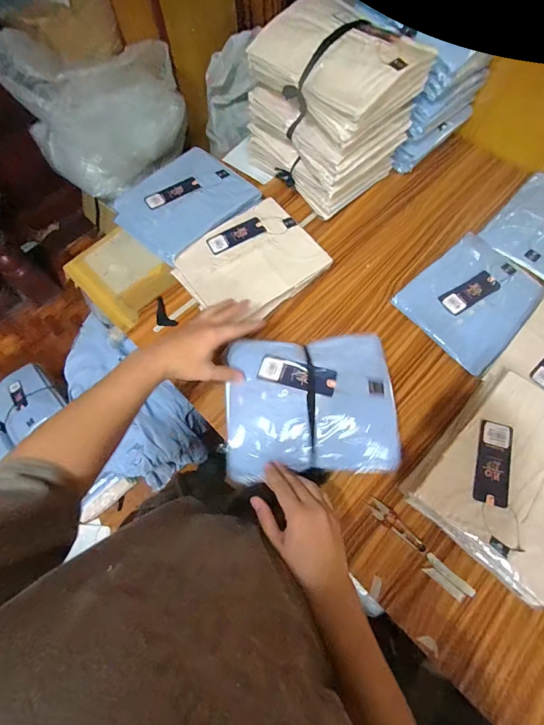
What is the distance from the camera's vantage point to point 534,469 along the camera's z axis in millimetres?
496

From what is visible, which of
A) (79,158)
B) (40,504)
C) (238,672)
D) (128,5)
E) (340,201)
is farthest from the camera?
(128,5)

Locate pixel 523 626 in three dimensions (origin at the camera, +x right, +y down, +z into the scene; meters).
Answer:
(0.356, 0.374, 0.489)

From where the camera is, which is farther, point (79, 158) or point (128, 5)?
point (128, 5)

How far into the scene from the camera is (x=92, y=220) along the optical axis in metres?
1.627

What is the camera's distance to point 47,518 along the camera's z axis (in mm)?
338

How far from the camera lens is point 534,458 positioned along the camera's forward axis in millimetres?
502

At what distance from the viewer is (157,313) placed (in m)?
0.689

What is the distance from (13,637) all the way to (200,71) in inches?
73.55

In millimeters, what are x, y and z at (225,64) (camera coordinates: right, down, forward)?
(-171, -1095, 1278)

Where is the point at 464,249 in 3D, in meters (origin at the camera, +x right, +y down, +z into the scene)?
(0.387, -0.228, 0.695)

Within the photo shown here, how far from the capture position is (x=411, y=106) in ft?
2.152

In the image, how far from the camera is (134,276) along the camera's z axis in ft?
2.345

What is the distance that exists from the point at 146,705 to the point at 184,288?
0.628 metres

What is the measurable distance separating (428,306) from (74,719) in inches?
27.20

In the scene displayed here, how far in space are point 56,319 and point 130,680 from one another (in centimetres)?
175.2

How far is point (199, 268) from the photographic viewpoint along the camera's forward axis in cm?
68.5

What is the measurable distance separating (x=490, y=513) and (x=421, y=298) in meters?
0.381

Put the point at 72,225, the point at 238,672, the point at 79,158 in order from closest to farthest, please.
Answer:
the point at 238,672, the point at 79,158, the point at 72,225

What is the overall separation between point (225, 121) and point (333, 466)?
1523mm

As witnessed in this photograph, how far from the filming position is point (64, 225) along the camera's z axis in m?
1.861

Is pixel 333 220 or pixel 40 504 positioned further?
pixel 333 220

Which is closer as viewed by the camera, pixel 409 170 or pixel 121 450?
pixel 409 170
